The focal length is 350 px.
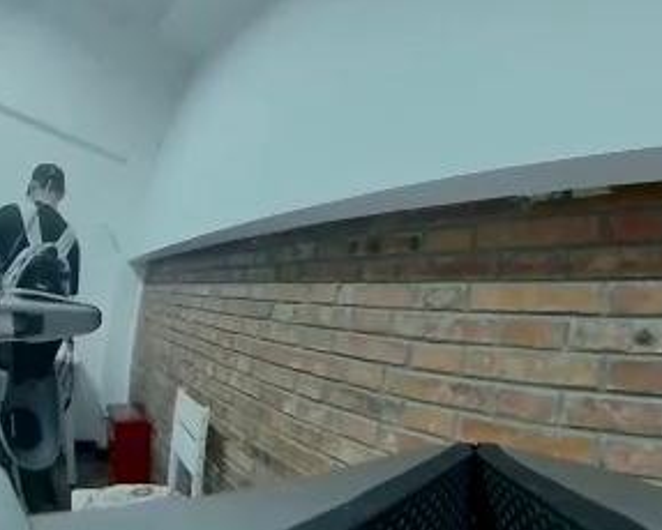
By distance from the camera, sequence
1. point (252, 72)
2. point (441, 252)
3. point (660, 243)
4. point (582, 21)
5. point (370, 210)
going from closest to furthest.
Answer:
point (660, 243)
point (582, 21)
point (441, 252)
point (370, 210)
point (252, 72)

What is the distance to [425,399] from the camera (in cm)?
60.6

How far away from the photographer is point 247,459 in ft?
3.473

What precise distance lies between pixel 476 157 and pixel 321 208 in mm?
402

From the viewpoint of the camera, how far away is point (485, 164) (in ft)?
1.505

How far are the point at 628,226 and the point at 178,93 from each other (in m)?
3.577

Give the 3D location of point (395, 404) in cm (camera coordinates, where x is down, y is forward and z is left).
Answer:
(27.8, 66.0, -11.4)

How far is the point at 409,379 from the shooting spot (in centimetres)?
64.7

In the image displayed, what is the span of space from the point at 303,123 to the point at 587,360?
0.883 meters

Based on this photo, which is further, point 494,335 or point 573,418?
point 494,335

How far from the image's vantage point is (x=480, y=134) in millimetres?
479

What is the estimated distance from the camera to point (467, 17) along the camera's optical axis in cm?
58.2

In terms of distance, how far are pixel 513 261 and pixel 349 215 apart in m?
0.399

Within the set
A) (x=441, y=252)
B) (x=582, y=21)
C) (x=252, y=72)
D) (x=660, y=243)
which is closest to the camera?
(x=660, y=243)

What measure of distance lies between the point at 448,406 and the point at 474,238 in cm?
31.7

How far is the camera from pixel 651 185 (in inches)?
14.18

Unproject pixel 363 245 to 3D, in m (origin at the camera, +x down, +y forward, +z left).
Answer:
(-0.047, 0.850, -0.075)

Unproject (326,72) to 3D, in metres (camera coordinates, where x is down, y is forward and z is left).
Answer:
(-0.533, 0.946, 0.042)

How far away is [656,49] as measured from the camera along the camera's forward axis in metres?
0.279

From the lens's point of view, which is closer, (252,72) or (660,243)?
(660,243)

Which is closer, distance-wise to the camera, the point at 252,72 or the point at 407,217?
the point at 407,217

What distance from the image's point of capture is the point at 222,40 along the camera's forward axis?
8.192 feet

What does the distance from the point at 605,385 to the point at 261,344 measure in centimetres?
96.4
